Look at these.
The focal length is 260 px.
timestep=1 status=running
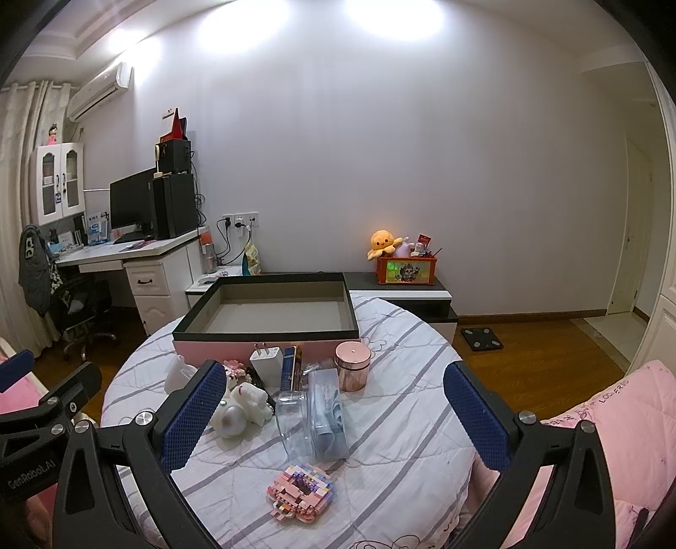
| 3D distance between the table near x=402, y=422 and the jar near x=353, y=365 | 9.1 cm. |
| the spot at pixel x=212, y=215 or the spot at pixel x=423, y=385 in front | The spot at pixel x=423, y=385. |
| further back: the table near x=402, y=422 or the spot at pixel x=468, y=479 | The table near x=402, y=422. |
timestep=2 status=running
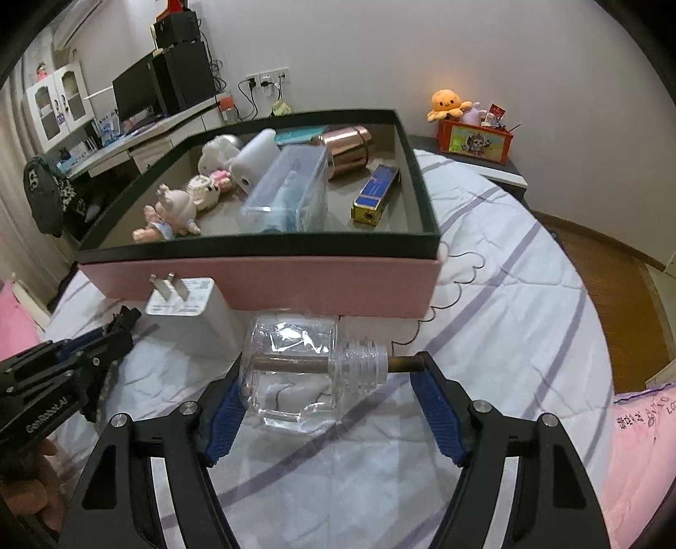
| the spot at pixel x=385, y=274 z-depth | 11.9 cm. |
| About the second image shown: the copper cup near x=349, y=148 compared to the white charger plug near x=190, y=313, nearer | The white charger plug. |
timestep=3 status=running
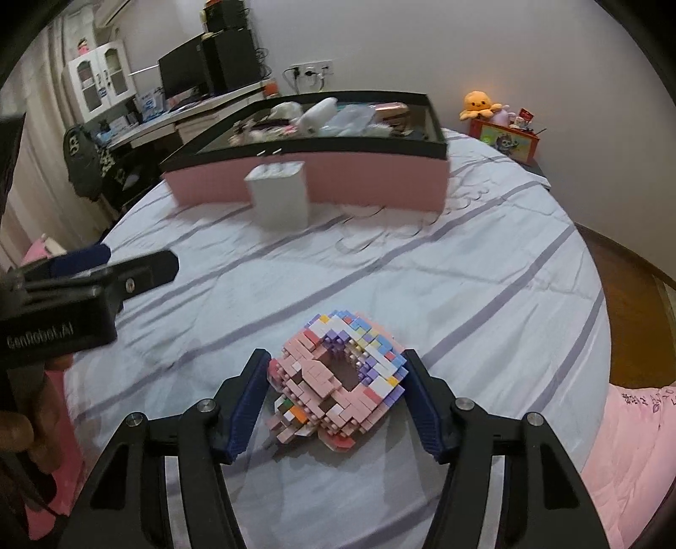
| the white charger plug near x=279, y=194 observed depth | 17.6 cm. |
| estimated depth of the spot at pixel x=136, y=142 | 109.7 cm. |
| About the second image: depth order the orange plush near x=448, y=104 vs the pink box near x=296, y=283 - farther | The orange plush. |
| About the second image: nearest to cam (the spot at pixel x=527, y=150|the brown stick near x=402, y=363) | The brown stick near x=402, y=363. |
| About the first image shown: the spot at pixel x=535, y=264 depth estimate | 153.5 cm. |
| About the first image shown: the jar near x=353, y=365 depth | 30.3 cm. |
